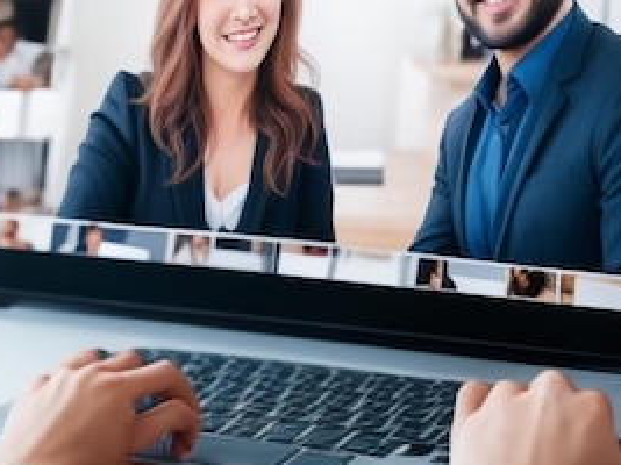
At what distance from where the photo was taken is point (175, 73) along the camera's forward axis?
124 cm

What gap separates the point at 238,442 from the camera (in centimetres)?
111

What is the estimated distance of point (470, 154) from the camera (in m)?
1.17

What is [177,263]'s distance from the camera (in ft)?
4.20

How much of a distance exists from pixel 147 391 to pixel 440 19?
304 millimetres

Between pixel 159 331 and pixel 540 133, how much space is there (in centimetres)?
32

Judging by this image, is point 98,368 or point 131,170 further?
point 131,170

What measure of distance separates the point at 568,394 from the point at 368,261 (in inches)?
12.0

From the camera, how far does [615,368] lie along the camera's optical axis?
1.18 meters

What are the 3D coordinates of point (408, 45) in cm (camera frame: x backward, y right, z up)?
(-120, 6, 12)

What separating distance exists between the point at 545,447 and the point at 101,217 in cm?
48

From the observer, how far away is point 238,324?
4.22ft

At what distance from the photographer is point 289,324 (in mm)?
1266

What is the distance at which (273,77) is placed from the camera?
1.22 metres

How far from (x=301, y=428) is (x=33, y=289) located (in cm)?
30

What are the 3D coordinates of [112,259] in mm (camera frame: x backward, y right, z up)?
(-1305, -136, -19)

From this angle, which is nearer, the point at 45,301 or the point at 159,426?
the point at 159,426

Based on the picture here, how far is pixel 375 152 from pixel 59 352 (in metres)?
0.27

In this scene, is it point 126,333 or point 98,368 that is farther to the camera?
point 126,333

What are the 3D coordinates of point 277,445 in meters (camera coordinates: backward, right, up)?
(-1.10, -0.02, -0.12)

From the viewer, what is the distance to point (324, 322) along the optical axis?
125 centimetres
